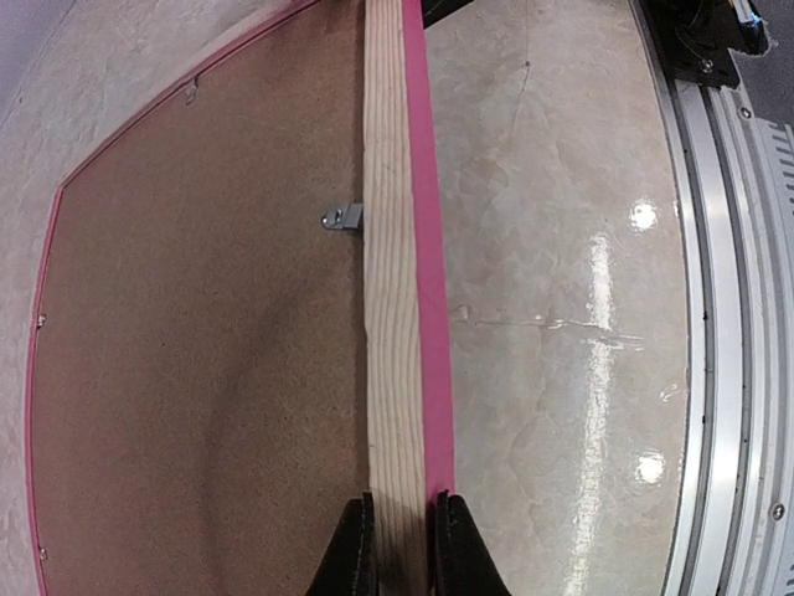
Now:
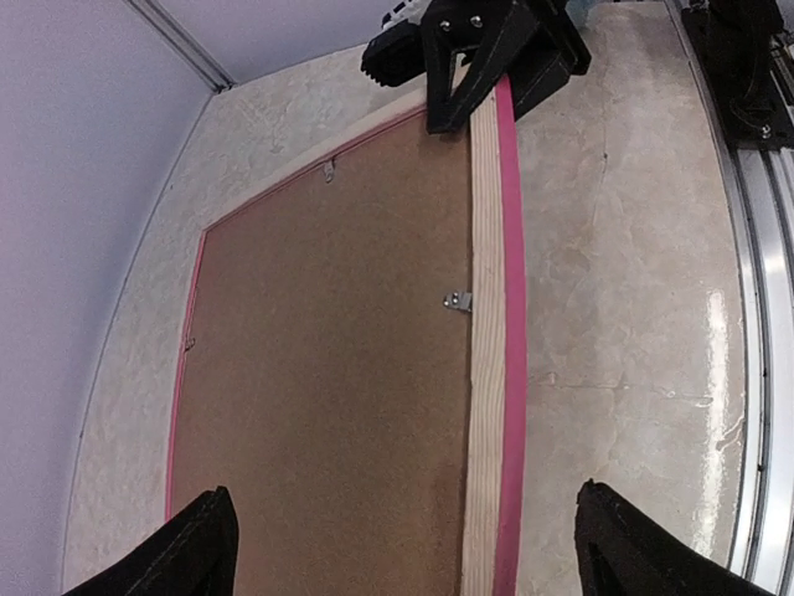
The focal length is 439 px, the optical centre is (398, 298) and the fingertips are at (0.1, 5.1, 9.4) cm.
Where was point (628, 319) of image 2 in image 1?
[555, 245]
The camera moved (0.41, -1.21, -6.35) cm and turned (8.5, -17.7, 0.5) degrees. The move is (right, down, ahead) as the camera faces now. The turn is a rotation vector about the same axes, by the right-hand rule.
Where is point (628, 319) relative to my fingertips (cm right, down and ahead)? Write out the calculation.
Match in image 1: (555, 245)
Lens distortion: too large to triangulate
Estimated depth ≈ 26.4 cm
Right of the camera ≈ 15.3 cm
Down from the camera ≈ 1.4 cm
From the fingertips = (right, down, depth) − fingertips = (15.3, 1.4, 26.4) − (0.1, 5.1, 9.4) = (15.2, -3.7, 17.0) cm
Between the fingers? no
